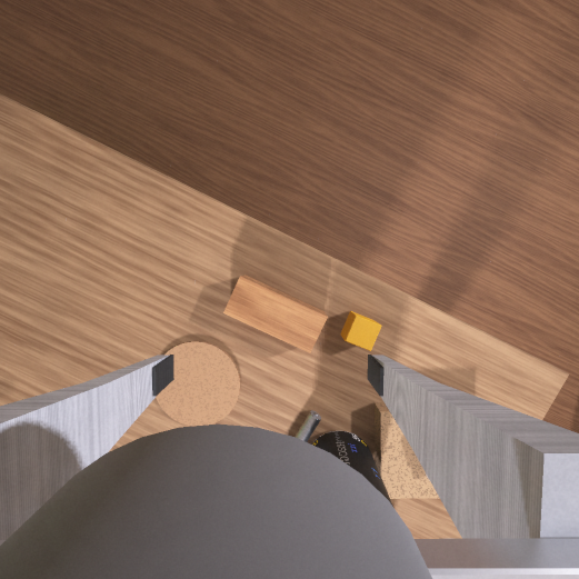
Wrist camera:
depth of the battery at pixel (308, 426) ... 29 cm.
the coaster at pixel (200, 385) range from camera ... 30 cm.
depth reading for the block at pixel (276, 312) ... 26 cm.
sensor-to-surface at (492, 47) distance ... 85 cm.
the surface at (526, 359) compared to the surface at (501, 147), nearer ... The surface at (526, 359).
